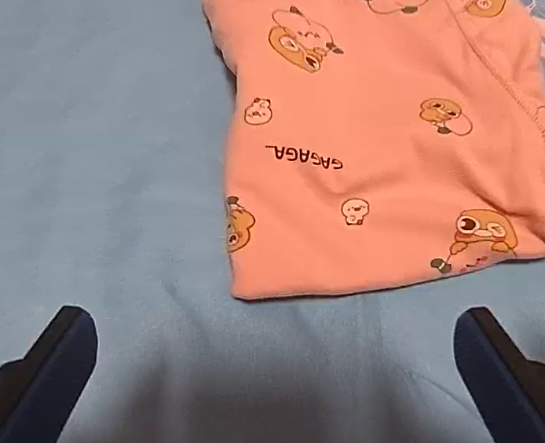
Tell me the distance from the camera to pixel (413, 337). Report lengths in centimeters. No need to be exact. Format: JSON
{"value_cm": 20}

Which one's further back, pixel (14, 335) or pixel (10, 198)? Format: JSON
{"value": "pixel (10, 198)"}

Tell me how much more distant pixel (377, 192) is than pixel (83, 344). Report lengths in centimeters. No need to be exact. Format: JSON
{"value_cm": 11}

